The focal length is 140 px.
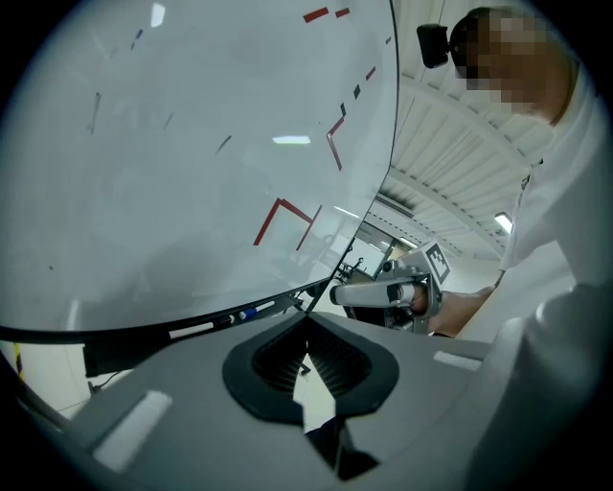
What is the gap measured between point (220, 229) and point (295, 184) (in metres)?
0.133

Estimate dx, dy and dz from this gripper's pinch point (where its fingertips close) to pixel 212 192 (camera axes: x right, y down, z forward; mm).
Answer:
(-103, -105, 15)

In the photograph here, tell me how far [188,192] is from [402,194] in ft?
12.117

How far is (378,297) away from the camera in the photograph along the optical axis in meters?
0.153

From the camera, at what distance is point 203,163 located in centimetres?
10.3

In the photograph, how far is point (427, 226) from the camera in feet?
10.751

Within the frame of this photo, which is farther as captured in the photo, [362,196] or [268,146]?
[362,196]

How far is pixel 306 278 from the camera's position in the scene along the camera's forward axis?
1.715 ft

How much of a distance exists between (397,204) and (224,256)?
12.964 ft

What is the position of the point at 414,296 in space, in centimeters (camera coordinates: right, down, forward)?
(14.6, 7.2, 16.4)

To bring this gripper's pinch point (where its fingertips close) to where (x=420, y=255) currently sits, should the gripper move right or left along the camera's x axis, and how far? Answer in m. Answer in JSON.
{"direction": "right", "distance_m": 0.148}

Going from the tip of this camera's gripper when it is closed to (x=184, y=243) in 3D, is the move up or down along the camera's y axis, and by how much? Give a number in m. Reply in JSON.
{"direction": "up", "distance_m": 0.054}

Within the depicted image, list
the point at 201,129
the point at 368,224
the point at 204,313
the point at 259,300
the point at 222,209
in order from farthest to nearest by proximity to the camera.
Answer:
the point at 368,224 → the point at 259,300 → the point at 204,313 → the point at 222,209 → the point at 201,129

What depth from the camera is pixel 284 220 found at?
0.813 ft

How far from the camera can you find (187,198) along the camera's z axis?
0.107 metres

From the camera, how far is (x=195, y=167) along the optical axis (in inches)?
3.92

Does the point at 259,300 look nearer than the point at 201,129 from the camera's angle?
No

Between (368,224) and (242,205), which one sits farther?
(368,224)

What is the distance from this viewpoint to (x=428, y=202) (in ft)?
8.130

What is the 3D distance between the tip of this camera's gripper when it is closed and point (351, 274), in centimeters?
381.0

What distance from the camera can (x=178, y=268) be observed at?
12.7 centimetres

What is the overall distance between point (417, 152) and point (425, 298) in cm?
259.9

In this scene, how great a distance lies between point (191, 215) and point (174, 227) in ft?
0.065

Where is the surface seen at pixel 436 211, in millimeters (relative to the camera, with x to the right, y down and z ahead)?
(2852, -714, 2527)

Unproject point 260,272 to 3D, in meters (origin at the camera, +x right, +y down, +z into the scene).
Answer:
(-0.089, 0.055, 0.264)

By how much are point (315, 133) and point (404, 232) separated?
4708 millimetres

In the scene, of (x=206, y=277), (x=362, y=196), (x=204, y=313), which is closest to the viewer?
(x=206, y=277)
